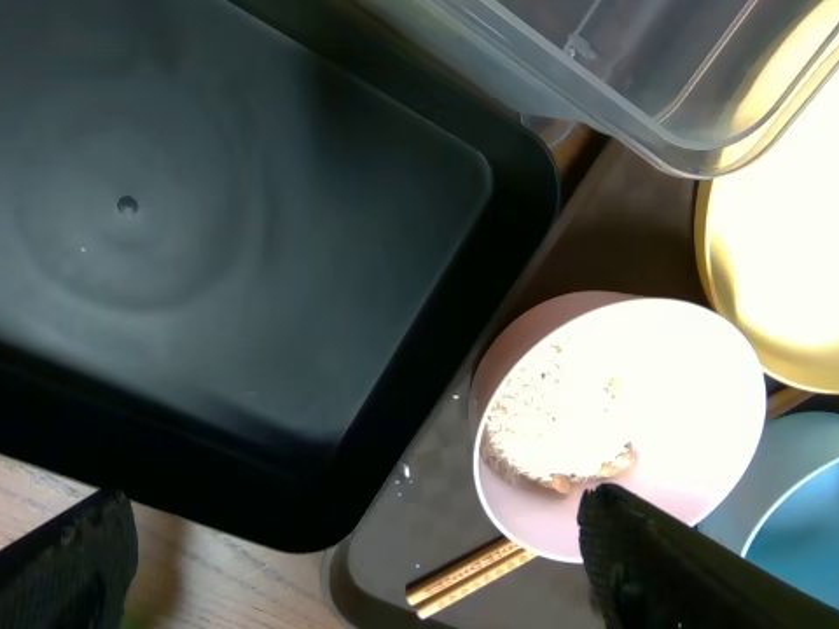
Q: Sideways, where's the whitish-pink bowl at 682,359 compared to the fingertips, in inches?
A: right 6 inches
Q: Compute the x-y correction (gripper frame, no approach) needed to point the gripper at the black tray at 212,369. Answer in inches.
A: left 2 inches and down 2 inches
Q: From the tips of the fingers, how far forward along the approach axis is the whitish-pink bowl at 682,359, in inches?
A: 5 inches
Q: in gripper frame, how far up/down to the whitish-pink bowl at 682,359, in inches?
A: down 2 inches
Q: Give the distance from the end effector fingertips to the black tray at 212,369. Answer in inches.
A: 6 inches
